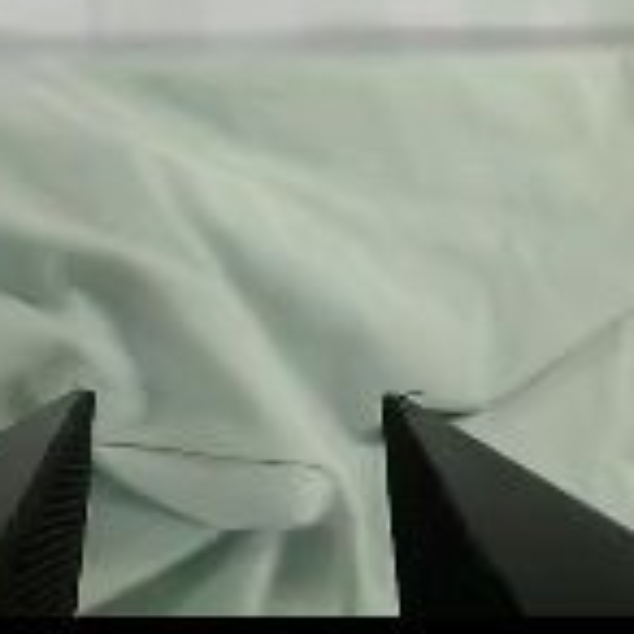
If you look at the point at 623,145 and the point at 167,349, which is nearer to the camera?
the point at 167,349

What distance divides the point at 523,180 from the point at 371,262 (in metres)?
0.08

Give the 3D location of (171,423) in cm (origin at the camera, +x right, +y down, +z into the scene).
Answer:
(-4.4, 3.2, 31.6)

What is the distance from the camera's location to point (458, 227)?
38.9cm

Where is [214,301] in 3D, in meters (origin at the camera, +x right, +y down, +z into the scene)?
(-0.032, -0.005, 0.325)

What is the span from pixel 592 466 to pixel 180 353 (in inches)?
8.11

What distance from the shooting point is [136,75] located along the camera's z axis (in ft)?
0.99

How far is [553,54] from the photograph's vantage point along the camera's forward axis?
1.374 feet

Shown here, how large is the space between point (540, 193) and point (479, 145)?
0.04 m

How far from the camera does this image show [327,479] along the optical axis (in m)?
0.35

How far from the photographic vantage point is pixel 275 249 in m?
0.34

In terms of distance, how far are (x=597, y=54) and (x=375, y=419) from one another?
0.19m

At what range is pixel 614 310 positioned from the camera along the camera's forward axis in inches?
17.56

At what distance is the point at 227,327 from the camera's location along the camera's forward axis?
1.077 ft

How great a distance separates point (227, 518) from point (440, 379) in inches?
3.95

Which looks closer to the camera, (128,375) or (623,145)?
(128,375)

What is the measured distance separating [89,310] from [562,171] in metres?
0.21

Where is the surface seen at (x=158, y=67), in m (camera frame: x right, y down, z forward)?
(-0.047, -0.075, 0.307)

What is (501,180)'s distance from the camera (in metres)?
0.40

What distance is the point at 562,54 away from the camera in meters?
0.42
